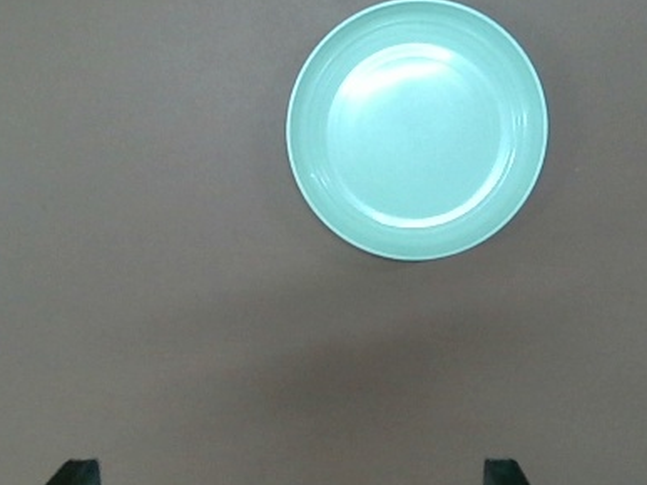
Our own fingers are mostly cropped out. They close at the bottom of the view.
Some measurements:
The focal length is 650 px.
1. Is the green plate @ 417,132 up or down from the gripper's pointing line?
up
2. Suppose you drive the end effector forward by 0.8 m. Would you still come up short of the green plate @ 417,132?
no
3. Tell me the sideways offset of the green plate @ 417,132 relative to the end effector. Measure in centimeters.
right 7.4
